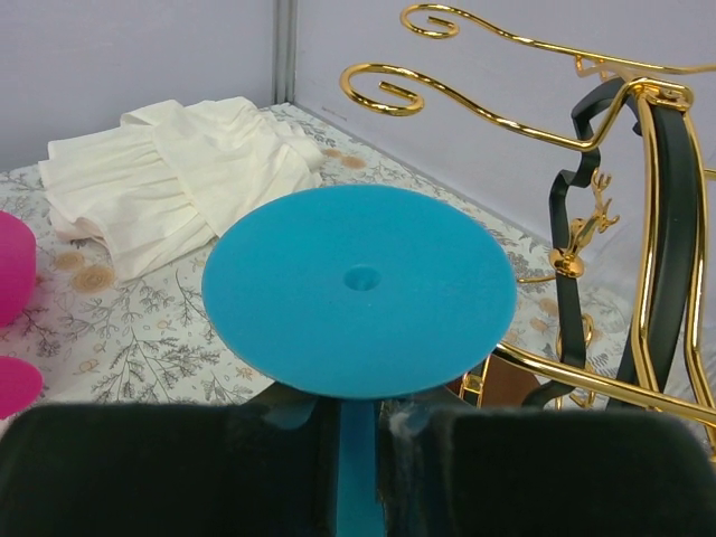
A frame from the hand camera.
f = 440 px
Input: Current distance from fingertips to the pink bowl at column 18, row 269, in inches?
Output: Roughly 13.5 in.
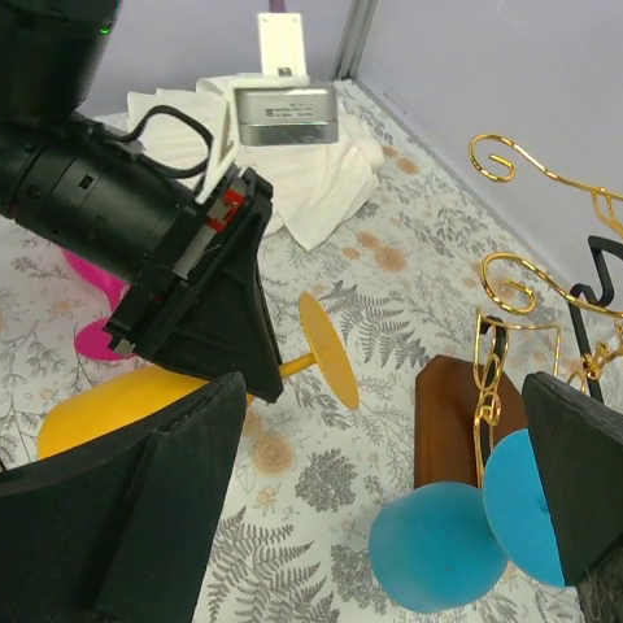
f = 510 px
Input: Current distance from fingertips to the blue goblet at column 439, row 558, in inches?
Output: Roughly 7.8 in.
